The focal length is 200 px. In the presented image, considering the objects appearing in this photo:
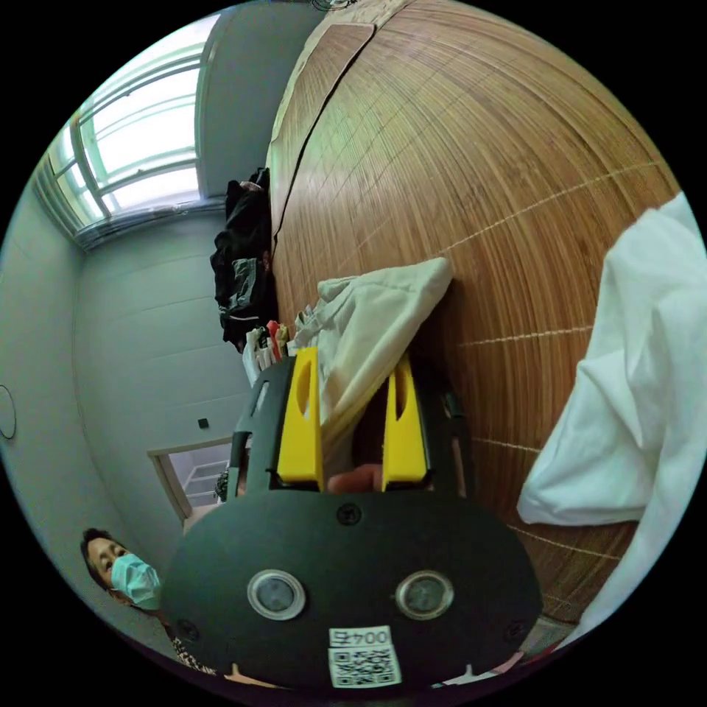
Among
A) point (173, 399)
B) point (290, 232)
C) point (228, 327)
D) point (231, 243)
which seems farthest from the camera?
point (173, 399)

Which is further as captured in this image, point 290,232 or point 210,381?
point 210,381

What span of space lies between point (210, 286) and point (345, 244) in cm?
249.8

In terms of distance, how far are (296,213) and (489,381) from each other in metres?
0.585

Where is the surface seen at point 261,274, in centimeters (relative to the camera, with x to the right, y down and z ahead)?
(-46.3, -41.4, 89.4)

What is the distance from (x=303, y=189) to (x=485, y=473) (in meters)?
0.611

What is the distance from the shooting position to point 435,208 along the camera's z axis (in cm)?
13.0

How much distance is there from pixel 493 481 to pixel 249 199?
135.1 centimetres

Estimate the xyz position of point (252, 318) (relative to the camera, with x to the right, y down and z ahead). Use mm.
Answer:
(-548, -217, 1005)

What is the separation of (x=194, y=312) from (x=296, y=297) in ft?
7.064

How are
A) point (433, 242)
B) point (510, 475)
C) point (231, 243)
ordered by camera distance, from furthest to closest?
point (231, 243), point (433, 242), point (510, 475)

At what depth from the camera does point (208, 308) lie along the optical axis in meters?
1.971

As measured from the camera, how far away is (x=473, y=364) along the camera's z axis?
0.132 metres

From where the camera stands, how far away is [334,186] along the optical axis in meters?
0.261

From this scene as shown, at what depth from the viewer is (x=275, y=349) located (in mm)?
762

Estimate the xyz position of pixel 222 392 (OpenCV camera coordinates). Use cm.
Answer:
(-150.5, 37.2, 200.8)

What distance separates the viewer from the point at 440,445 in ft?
0.219

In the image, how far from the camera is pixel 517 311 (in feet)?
0.320

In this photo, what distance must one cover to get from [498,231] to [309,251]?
1.300 feet

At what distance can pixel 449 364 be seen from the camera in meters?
0.151

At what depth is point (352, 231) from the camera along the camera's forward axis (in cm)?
24.3

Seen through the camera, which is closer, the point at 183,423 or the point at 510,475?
the point at 510,475

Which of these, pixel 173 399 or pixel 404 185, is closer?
pixel 404 185
